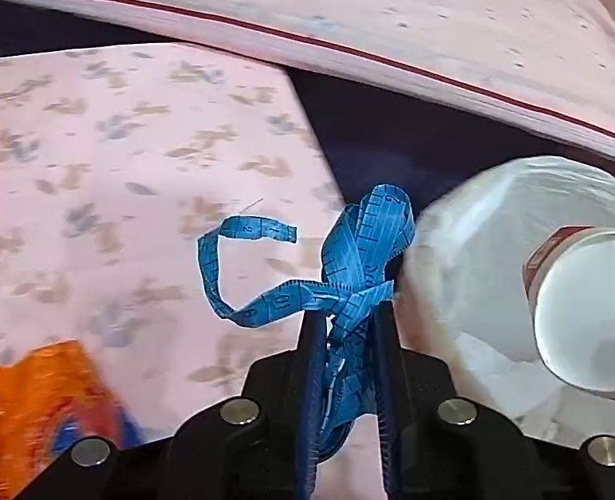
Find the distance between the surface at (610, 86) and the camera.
44.0 centimeters
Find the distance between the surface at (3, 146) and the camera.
29.8 centimeters
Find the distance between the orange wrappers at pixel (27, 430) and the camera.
19.2 centimeters
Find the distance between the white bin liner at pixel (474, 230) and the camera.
31.4 centimeters
